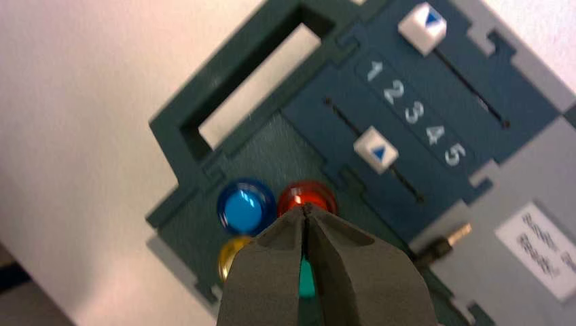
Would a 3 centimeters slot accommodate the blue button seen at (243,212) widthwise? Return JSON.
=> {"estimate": true}
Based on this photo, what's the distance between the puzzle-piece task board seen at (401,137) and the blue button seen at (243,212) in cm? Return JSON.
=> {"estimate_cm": 9}
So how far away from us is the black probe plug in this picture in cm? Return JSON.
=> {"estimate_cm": 14}
